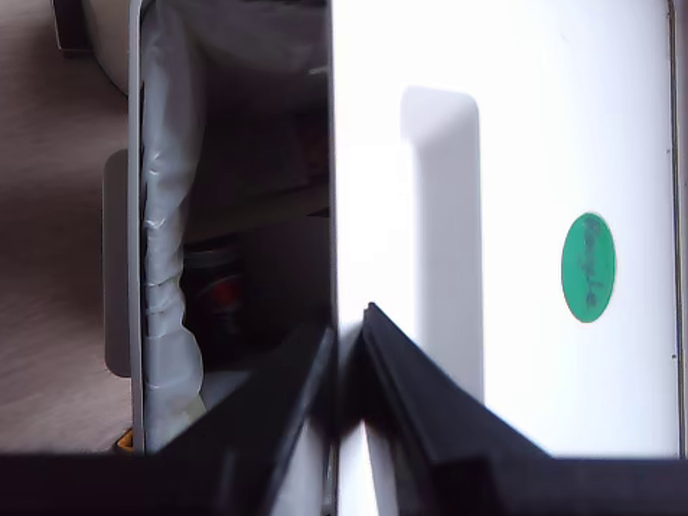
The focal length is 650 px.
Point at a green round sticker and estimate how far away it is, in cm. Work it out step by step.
Position in the image: (587, 264)
Opposite edges: (588, 212), (588, 322)
Size in pixels = 322 - 212 = 110 px
Physical size ~ 3.5 cm
Depth = focal length * physical size / size in pixels = 650 * 3.5 / 110 = 20.7 cm
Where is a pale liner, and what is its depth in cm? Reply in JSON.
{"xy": [162, 255], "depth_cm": 26.4}
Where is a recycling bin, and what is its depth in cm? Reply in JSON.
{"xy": [142, 126], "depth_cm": 26.7}
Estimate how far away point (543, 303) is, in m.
0.192
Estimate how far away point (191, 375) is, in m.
0.277
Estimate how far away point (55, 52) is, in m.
0.871
